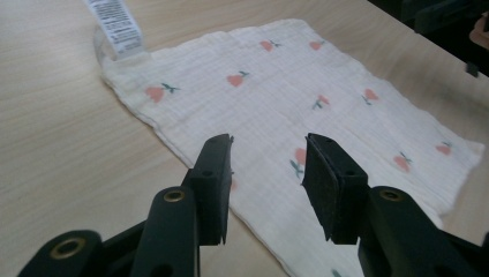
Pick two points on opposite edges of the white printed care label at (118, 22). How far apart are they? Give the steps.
Actual span ≈ 2.9 cm
Opposite edges: (104, 31), (131, 16)
Span in the image = √((131 - 104)² + (31 - 16)²) = 31 px
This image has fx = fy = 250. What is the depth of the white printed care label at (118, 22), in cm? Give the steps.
Distance from the camera = focal length · actual span / span in the image = 250 · 2.9 / 31 = 23.4 cm
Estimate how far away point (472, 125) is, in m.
0.327
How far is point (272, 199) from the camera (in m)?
0.184
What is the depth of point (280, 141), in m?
0.218
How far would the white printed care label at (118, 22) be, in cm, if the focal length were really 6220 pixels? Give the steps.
Distance from the camera = focal length · actual span / span in the image = 6220 · 2.9 / 31 = 581.9 cm
